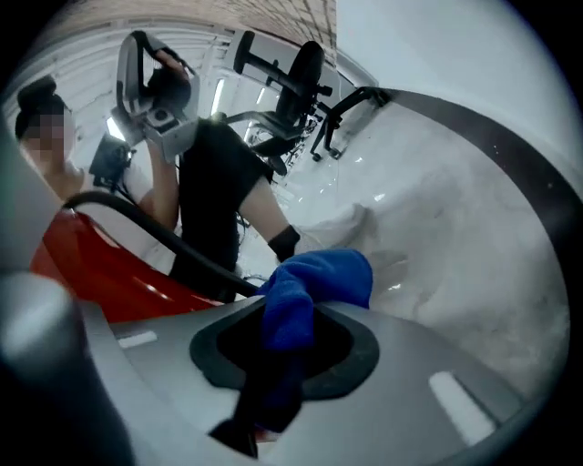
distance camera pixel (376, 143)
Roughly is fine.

Depth: 17 in.

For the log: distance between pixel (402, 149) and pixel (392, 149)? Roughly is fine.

I get 2 in.

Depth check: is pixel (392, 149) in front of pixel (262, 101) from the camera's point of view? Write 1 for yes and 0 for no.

1

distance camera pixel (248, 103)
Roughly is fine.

Depth: 89 in.

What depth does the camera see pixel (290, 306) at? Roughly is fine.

Somewhere near 3 in.

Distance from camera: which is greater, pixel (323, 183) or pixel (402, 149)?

Pixel (323, 183) is the farther one.

